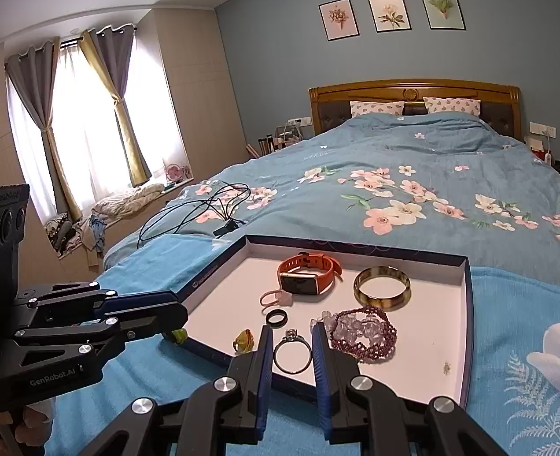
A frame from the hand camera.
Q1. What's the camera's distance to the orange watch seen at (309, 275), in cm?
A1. 27.6

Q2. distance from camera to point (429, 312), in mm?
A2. 223

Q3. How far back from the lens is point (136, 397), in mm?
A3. 196

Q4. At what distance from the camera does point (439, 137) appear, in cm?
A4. 135.1

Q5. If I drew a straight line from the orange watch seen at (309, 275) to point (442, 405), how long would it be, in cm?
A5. 22.2

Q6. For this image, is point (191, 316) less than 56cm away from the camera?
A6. Yes

